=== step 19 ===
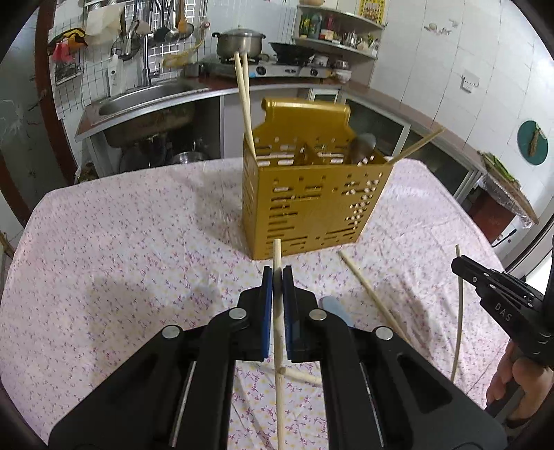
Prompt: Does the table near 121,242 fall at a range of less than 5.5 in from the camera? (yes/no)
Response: no

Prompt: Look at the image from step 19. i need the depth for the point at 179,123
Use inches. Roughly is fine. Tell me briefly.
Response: About 31 in.

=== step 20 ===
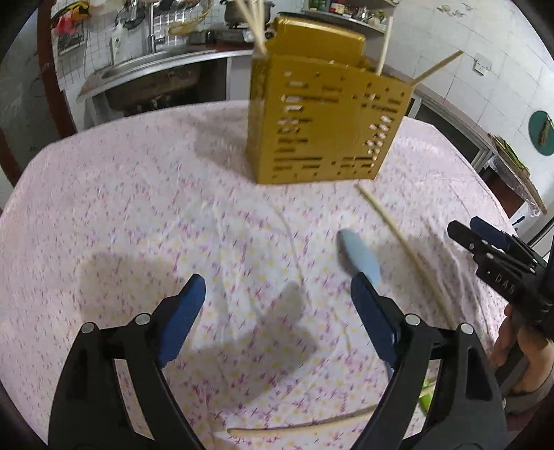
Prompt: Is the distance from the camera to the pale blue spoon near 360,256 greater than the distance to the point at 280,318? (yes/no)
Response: yes

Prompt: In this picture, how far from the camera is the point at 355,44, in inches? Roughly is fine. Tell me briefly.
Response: Estimated at 7 in.

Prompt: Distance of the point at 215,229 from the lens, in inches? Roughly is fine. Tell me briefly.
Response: 7 in from the camera.

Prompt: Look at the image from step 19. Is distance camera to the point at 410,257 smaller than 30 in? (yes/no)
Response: yes

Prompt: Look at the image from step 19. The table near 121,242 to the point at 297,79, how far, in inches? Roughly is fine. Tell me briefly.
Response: They're about 47 in apart.

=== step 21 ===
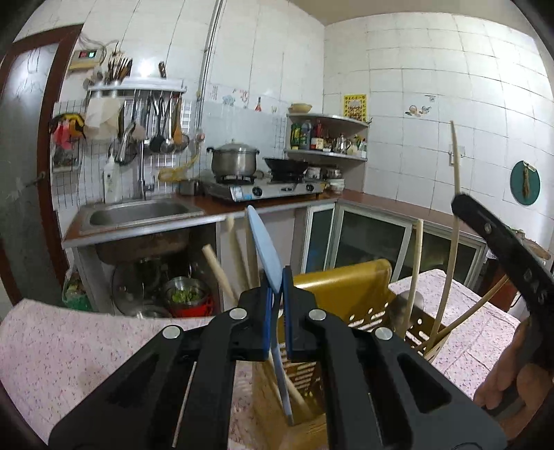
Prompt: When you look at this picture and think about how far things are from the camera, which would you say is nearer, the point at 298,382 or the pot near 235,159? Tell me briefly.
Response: The point at 298,382 is nearer the lens.

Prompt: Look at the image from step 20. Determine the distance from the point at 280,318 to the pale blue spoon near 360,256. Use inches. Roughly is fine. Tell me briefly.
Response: Roughly 3 in.

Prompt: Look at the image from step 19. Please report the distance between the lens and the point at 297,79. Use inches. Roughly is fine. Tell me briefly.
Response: About 40 in.

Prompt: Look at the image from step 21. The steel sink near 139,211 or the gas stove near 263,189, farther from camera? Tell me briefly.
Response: The gas stove is more distant.

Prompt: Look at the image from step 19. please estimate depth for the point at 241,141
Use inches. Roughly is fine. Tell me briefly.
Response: Maybe 42 in.

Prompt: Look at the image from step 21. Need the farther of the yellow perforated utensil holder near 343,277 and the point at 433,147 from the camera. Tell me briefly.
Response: The point at 433,147 is the farther one.

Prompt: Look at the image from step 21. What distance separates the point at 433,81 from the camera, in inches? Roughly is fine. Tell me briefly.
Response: Around 44 in.

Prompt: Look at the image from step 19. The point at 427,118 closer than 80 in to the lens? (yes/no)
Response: yes

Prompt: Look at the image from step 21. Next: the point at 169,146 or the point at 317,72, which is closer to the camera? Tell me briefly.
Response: The point at 169,146 is nearer the lens.

